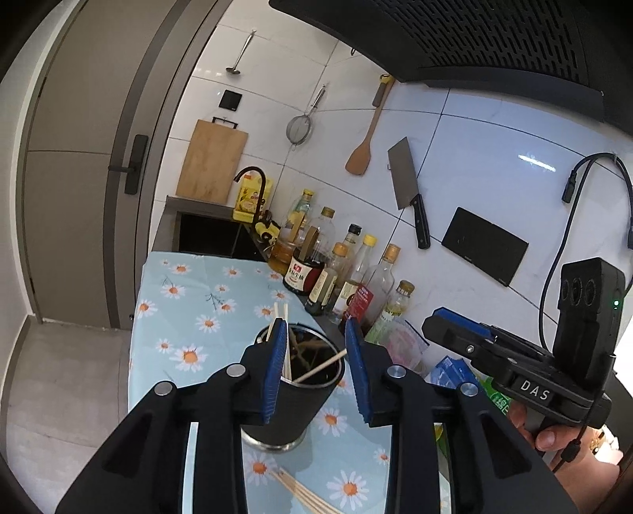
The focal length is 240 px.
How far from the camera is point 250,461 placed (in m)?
0.241

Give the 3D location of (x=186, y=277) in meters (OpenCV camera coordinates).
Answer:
(-0.338, 0.033, 0.567)

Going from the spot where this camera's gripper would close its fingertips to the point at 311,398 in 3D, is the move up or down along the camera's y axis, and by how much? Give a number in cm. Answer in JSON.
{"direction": "down", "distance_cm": 10.3}

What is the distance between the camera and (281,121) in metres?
1.035

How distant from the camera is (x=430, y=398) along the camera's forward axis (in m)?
0.065

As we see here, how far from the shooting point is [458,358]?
401 millimetres

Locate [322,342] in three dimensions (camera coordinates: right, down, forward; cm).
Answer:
(0.6, 9.9, 30.0)

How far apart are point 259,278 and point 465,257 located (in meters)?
0.548

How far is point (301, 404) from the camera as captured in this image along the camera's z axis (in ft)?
0.744

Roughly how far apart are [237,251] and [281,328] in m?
1.087

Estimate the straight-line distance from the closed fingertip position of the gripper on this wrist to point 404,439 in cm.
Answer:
8.4

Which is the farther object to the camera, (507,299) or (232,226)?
(232,226)

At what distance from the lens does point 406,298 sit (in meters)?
0.494

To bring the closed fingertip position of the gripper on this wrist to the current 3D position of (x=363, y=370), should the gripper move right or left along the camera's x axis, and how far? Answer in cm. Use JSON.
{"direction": "right", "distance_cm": 1.7}

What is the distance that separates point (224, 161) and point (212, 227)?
316mm

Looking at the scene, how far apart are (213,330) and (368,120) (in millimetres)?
745

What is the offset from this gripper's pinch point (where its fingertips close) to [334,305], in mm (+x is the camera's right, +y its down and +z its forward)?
(43, 69, 491)

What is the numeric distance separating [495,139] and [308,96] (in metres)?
0.974

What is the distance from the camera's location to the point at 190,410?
0.205 feet

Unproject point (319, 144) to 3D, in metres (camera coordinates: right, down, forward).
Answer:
(0.004, -0.490, 0.910)

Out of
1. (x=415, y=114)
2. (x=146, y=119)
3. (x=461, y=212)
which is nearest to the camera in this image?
(x=461, y=212)

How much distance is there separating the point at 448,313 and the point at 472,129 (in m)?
0.464

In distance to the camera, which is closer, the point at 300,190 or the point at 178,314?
the point at 178,314

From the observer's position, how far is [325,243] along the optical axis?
0.670m

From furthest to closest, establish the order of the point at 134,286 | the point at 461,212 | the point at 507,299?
the point at 134,286 > the point at 461,212 > the point at 507,299

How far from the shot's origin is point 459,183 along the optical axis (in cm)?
43.8

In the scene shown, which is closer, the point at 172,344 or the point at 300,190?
the point at 172,344
